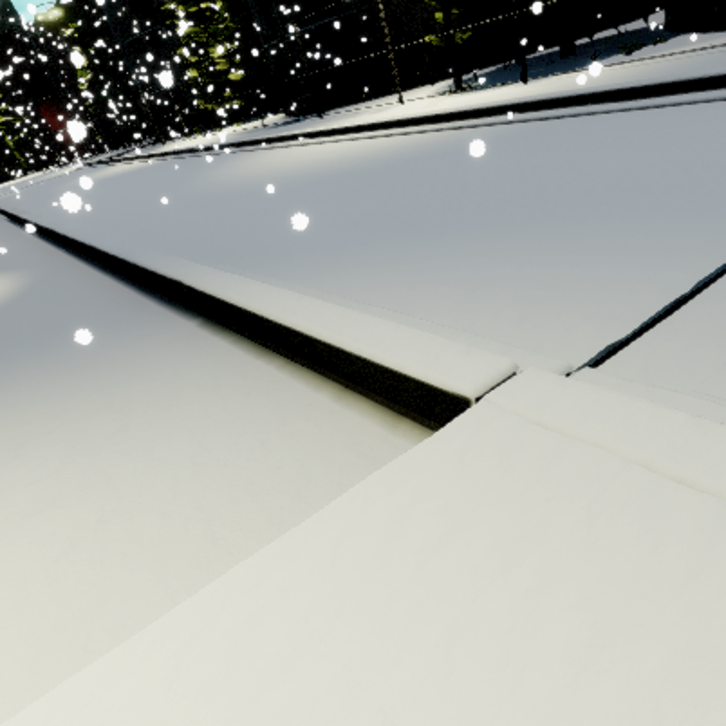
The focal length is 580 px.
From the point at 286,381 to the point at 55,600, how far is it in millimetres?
2191

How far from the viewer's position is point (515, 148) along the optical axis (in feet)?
29.7

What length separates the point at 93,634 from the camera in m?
2.72

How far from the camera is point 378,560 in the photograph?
199 cm

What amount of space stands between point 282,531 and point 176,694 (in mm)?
1281

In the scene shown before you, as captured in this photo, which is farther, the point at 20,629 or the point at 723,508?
the point at 20,629

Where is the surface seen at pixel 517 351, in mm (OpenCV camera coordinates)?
(933, -55, 3445)

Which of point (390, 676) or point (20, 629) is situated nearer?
point (390, 676)

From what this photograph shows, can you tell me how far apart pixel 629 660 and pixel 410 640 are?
2.01ft

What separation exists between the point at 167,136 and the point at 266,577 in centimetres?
4745

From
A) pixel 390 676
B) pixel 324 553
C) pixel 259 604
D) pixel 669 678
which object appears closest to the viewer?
pixel 669 678

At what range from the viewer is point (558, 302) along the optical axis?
4014 millimetres

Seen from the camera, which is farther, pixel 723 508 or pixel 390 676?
pixel 723 508

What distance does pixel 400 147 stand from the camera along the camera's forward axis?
12436mm

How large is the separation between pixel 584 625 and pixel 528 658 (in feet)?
0.62

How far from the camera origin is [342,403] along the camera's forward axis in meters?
4.06

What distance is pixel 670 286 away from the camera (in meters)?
3.77

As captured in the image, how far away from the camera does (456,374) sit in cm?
294

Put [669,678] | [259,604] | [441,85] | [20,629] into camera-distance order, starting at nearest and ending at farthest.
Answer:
[669,678] < [259,604] < [20,629] < [441,85]

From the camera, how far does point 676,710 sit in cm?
126

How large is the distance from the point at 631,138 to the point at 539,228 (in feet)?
10.6

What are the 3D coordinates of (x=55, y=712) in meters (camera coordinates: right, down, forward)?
(-0.99, 1.13, 1.80)

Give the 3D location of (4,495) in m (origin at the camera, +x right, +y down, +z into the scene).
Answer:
(-2.54, 0.97, 4.18)
